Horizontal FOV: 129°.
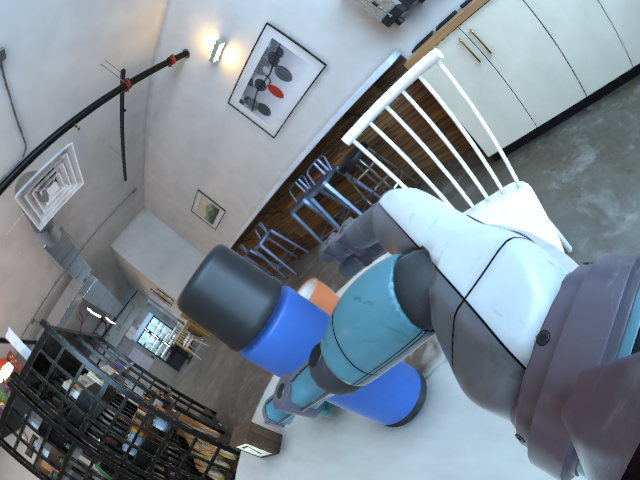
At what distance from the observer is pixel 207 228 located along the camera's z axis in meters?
5.114

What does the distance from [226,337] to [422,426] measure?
21.7cm

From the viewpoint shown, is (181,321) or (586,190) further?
(181,321)

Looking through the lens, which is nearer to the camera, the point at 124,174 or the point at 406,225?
the point at 406,225

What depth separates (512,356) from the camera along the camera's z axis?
0.054 metres

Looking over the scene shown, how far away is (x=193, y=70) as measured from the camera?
2.504 meters

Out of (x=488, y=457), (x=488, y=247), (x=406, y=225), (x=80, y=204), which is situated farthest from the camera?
(x=80, y=204)

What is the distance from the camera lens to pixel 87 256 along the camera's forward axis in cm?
415.3

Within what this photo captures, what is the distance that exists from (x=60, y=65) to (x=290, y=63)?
207.1 cm

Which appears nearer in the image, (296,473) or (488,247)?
(488,247)

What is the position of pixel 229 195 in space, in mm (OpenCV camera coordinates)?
(-1333, -656, 4002)

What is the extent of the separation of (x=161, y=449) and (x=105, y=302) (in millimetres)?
6032

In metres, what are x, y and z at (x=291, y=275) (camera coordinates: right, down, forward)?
(-0.419, 0.522, 4.136)

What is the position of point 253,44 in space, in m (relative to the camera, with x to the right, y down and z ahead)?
(-0.599, -1.760, 2.086)

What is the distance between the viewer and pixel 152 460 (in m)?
1.183

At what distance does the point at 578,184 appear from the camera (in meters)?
0.926

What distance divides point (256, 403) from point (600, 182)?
9.585ft

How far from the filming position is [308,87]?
2.240m

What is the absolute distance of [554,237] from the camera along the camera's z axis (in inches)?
20.25

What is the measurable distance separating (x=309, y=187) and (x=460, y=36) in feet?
6.975

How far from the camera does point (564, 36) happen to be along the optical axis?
79.3cm

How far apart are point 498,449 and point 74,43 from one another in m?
3.038

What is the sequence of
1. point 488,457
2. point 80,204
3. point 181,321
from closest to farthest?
point 488,457 → point 80,204 → point 181,321
